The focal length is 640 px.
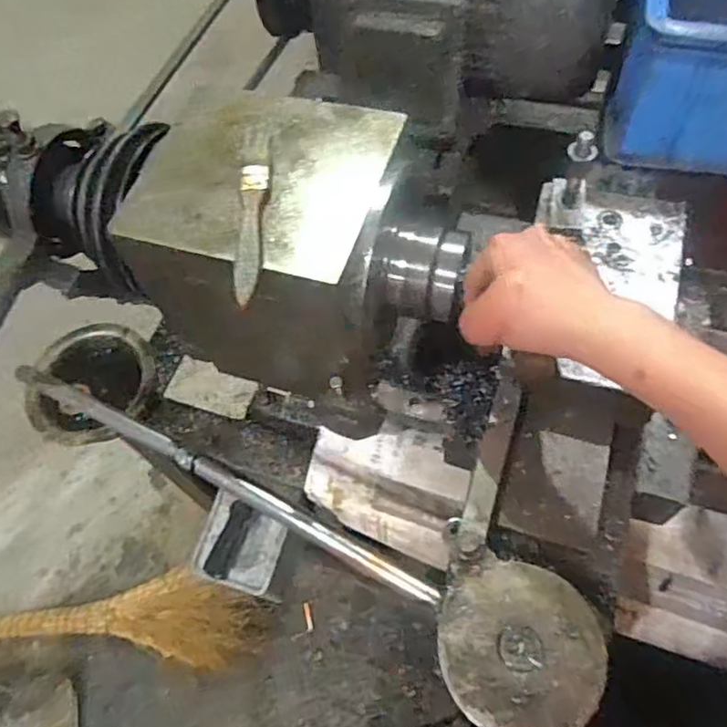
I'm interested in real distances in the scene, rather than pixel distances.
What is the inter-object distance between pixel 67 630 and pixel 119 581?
0.140 meters

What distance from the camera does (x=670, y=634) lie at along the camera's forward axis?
1.852ft

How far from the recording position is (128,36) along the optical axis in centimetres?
185.8

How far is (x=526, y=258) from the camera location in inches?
15.33

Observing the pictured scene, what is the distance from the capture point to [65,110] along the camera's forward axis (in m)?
1.768

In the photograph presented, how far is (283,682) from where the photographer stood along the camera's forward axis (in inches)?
49.05

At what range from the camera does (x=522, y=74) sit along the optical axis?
65.0 cm

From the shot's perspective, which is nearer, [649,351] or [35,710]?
[649,351]

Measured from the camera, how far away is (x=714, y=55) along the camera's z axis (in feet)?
1.543

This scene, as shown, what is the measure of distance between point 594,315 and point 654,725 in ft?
1.384

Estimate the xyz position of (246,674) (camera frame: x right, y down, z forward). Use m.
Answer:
(-0.224, 0.593, 1.250)

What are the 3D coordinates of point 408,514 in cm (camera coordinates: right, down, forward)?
(4.3, 14.5, 62.9)

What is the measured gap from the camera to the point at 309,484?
2.171 feet

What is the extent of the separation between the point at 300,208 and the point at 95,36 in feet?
5.784

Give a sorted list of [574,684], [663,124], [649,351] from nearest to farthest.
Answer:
[649,351] → [574,684] → [663,124]

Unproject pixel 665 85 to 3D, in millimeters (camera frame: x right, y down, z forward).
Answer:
(242, -224, 506)

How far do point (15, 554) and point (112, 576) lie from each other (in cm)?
27.7

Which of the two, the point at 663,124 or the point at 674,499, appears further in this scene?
the point at 663,124

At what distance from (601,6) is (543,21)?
56 mm

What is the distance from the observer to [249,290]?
0.399 m

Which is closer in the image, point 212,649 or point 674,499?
point 674,499

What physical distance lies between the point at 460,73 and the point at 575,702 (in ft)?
1.810

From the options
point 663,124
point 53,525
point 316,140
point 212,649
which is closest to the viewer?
point 316,140
